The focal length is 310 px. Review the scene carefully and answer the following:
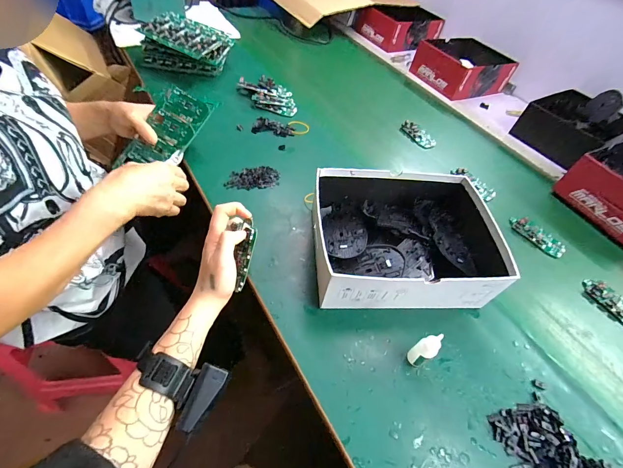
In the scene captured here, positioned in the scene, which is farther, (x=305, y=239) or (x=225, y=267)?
(x=305, y=239)

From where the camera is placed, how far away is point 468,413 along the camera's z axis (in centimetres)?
36.7

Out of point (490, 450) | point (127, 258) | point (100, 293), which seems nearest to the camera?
point (490, 450)

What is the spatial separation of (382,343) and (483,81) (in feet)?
2.758

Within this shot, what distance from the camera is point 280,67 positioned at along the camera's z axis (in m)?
0.899

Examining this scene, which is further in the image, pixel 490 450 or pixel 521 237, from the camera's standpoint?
pixel 521 237

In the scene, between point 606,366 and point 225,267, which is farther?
point 606,366

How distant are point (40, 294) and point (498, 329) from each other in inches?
23.59

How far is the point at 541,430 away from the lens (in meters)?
0.357

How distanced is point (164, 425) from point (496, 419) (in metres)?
0.371

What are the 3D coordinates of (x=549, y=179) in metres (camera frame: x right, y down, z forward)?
(0.532, -0.121, 0.699)

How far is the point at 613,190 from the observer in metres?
0.573

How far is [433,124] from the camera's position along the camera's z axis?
0.819m

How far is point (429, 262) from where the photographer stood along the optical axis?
0.456 metres

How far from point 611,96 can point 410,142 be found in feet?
1.730

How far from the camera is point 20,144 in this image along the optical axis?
393 mm

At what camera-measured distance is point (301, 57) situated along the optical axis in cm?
95.9

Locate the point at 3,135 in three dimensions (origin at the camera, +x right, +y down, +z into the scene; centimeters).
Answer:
(-36.7, -11.7, 37.3)

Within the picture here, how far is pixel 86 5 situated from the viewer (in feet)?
3.558

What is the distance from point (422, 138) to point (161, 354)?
0.664 metres

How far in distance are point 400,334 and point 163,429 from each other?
0.967 ft

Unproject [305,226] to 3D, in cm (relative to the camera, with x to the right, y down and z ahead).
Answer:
(-1.0, -1.2, 50.6)

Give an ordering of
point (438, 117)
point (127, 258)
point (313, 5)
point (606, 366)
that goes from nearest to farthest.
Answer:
point (606, 366) → point (127, 258) → point (438, 117) → point (313, 5)
